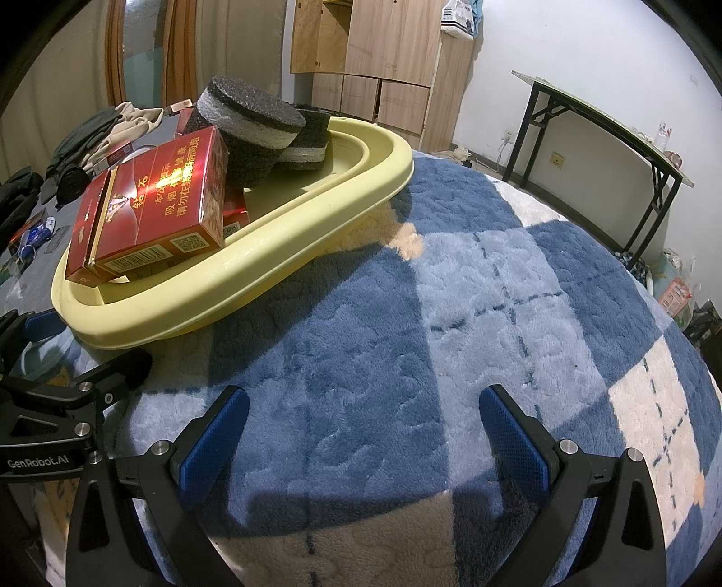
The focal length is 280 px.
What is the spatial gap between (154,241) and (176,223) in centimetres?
1.3

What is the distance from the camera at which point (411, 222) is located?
0.581 ft

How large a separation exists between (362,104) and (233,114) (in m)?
1.94

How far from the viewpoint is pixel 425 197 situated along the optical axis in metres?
0.20

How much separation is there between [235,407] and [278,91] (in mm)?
2446

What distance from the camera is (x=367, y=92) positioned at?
1459 mm

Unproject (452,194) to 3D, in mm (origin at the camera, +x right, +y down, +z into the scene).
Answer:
(73, -93, 207)

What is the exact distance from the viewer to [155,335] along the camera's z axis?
0.301 feet

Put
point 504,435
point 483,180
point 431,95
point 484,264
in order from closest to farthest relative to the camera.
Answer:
point 504,435, point 484,264, point 483,180, point 431,95

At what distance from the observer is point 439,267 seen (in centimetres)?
15.2

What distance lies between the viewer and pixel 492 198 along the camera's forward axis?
21.0 cm

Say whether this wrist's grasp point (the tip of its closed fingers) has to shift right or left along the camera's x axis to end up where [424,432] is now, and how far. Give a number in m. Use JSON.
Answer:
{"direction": "right", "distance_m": 0.022}

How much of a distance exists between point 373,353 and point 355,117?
2.06 metres

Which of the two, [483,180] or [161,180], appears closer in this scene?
[161,180]

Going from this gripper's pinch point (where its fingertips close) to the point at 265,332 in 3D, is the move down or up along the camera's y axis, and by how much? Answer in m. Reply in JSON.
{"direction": "up", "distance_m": 0.025}

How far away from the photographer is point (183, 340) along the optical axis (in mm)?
117

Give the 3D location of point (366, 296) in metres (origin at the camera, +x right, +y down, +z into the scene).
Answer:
(0.001, -0.005, 0.136)

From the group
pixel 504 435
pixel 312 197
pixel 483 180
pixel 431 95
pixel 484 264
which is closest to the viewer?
pixel 504 435

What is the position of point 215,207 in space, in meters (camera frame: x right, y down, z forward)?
(-0.066, -0.044, 0.104)

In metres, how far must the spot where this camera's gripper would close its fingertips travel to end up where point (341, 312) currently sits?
0.04

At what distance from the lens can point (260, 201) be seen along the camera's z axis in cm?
17.7

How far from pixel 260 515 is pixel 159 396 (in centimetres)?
7.2

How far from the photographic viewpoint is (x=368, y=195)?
0.418 feet

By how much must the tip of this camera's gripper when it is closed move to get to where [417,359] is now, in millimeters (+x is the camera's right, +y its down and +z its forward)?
(22, -14, -13)

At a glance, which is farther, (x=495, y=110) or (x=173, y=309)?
(x=495, y=110)

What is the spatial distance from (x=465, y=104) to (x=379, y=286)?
204.4 cm

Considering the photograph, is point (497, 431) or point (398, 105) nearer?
point (497, 431)
